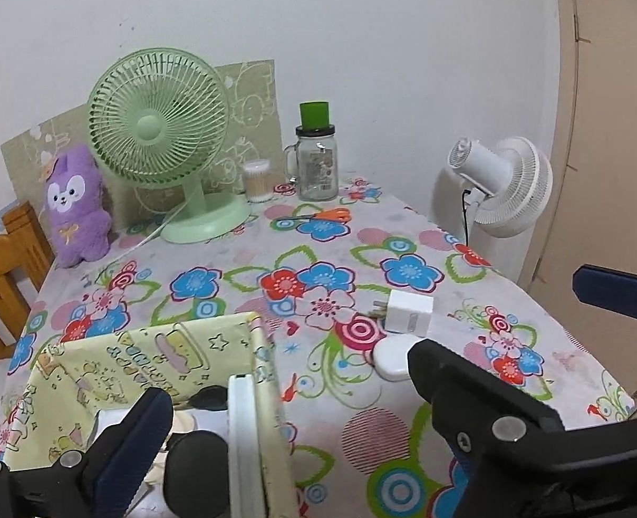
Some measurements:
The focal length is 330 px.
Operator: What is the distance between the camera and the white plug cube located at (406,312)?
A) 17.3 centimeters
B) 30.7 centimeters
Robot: B
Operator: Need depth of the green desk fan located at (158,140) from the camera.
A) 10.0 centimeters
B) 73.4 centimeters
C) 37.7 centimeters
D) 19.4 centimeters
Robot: C
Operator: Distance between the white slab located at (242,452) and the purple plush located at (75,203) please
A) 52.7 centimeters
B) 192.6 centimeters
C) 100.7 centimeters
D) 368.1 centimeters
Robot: A
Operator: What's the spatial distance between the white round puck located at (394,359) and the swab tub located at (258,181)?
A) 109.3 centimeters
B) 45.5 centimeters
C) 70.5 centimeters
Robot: B
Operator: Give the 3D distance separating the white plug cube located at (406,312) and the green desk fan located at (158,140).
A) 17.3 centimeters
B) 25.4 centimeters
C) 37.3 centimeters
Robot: C
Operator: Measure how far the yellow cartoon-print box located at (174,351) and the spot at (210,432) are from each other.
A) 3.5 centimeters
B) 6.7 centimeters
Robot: B
